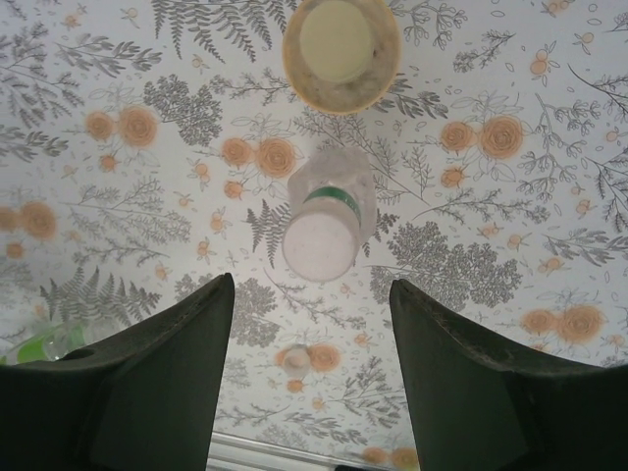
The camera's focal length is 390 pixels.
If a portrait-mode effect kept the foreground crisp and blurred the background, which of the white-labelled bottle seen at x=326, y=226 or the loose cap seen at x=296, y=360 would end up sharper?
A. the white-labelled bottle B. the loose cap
A.

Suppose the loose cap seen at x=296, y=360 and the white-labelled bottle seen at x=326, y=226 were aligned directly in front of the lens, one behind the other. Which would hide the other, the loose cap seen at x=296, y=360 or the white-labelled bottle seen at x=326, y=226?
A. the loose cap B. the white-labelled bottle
B.

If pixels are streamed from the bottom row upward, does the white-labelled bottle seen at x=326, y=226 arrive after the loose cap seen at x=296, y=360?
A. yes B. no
A.

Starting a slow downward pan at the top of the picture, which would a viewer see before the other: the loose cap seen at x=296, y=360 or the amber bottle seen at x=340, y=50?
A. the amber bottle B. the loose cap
A.

